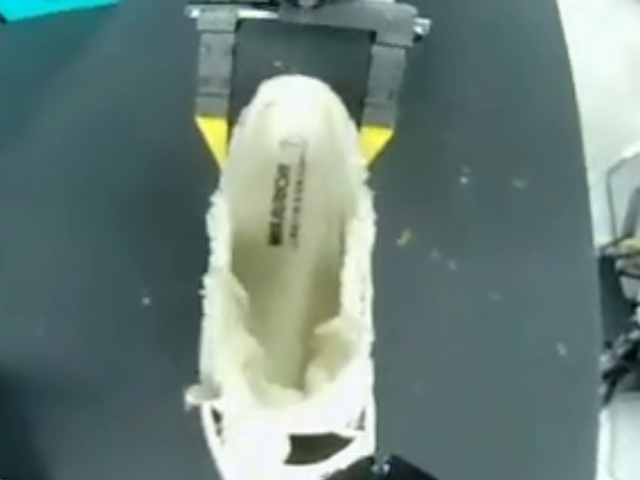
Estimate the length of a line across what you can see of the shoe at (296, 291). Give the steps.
Actual size ≈ 8.1 cm
Edge pixels: (203, 291), (370, 291)
Size in the image = 370 − 203 = 167 px
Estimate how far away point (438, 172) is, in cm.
33.2
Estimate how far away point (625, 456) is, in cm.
90.9
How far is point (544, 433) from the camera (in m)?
0.319
